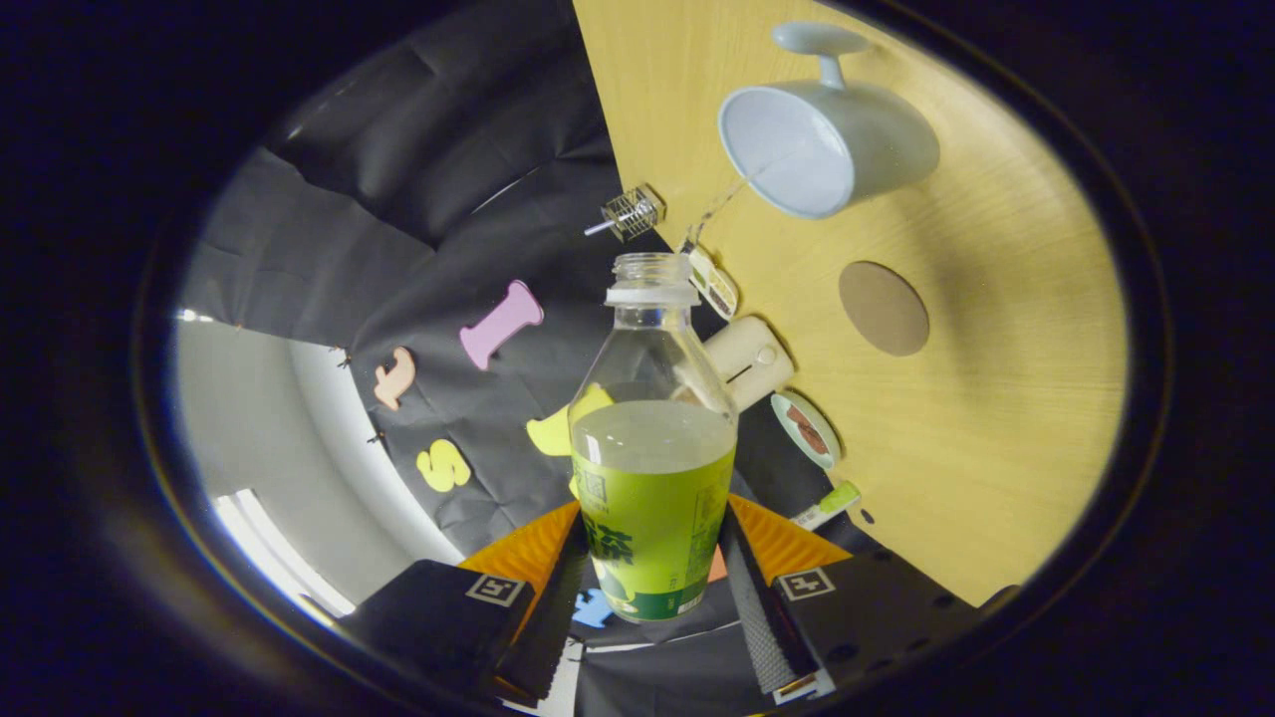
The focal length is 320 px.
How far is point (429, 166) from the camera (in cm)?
54.5
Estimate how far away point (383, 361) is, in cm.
89.2
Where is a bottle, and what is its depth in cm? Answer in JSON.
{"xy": [652, 416], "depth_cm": 9.3}
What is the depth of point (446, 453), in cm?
89.1
